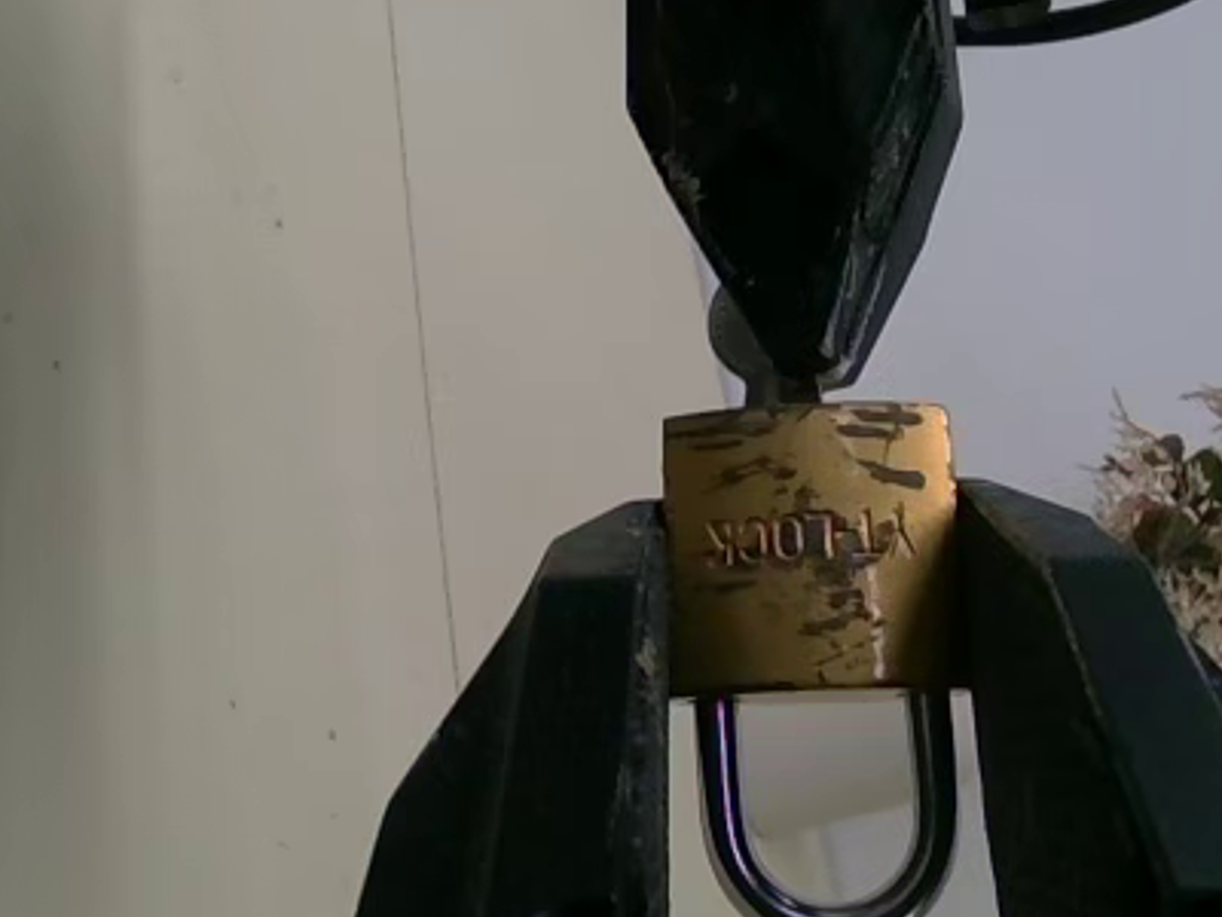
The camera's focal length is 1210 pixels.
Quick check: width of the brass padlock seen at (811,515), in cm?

2 cm

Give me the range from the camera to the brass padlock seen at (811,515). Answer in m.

Its depth is about 0.09 m.

